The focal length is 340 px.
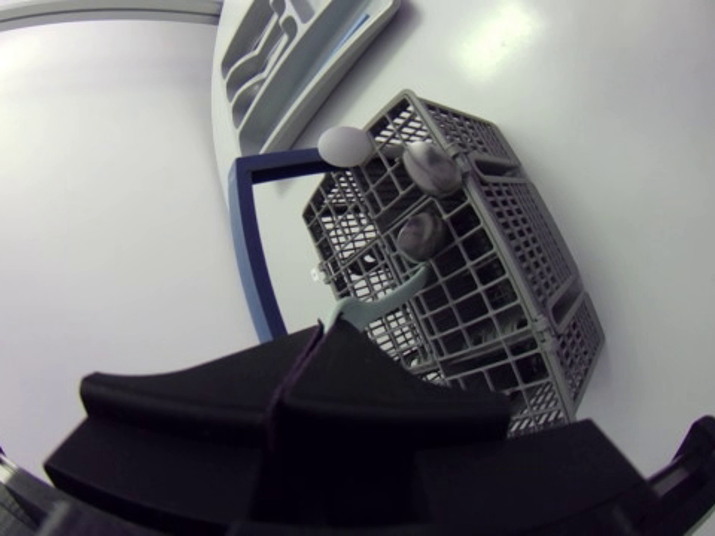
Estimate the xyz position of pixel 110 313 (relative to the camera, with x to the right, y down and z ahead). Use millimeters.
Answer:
(-484, 100, 536)

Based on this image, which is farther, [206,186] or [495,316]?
[206,186]

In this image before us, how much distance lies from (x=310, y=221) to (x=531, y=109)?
0.210m

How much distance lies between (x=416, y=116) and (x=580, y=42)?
166 mm

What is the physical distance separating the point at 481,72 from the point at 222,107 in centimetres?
65.6

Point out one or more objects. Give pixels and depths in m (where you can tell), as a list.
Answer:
- white spoon [344,145]: 0.203 m
- basket [502,268]: 0.165 m
- pale-handled utensil [376,304]

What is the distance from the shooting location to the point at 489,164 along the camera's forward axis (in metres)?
0.206

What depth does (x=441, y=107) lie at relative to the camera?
202 mm

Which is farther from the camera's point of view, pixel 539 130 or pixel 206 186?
pixel 206 186

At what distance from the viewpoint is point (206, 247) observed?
71.1 cm

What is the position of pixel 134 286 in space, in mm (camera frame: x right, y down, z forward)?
(-454, 46, 584)

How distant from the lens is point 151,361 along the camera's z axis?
1.823 ft

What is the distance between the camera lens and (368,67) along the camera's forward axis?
0.348 metres

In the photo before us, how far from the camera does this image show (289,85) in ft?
1.442

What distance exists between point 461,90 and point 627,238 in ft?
0.645

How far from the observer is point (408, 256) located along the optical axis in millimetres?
176

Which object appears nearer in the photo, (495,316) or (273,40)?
(495,316)

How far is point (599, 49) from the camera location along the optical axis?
0.168 m
